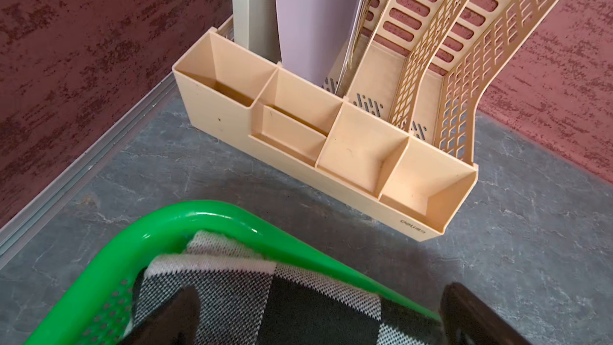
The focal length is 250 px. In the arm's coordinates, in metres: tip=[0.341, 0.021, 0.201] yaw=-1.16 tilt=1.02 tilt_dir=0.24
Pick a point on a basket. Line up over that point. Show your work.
Basket: at (84, 325)
Going straight down, the gripper lands at: (289, 302)
Offset right in the picture ~ -0.117 m
Offset up in the picture ~ -0.010 m
Picture right, in the arm's axes = (cos(yaw), sin(yaw)) = (cos(-1.16), sin(-1.16)) = (0.399, -0.917)
Picture up, in the arm's axes = (-sin(yaw), cos(yaw)) = (0.917, 0.399)
Move = offset right * picture right + offset up * picture up = -0.117 * (0.399, -0.917) + (-0.010) * (0.917, 0.399) = (-0.056, 0.103) m
New position = tip + move = (0.341, 0.021) + (-0.056, 0.103) = (0.285, 0.124) m
Length of the move = sqrt((-0.056)**2 + 0.103**2) = 0.117 m
Lined up to begin with (within 0.02 m)? 0.117 >= 0.02, so no
